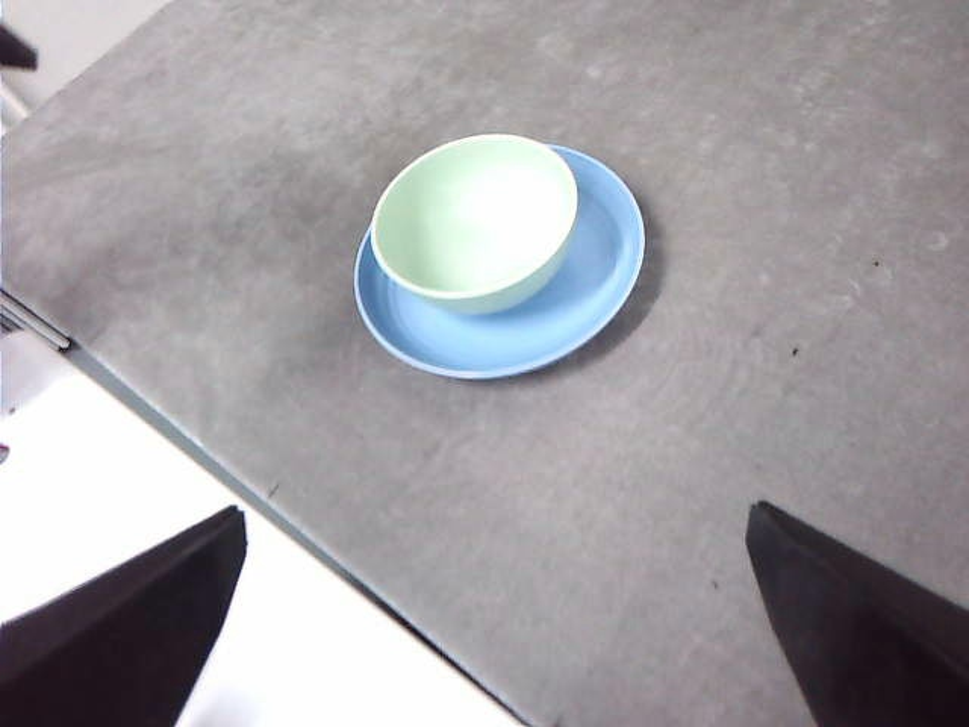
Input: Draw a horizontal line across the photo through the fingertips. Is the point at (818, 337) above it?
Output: yes
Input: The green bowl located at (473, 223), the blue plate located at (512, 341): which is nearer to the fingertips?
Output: the blue plate
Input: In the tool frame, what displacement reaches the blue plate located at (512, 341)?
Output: right 0.4 inches / down 3.0 inches / forward 12.3 inches
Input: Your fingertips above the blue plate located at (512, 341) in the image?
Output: no
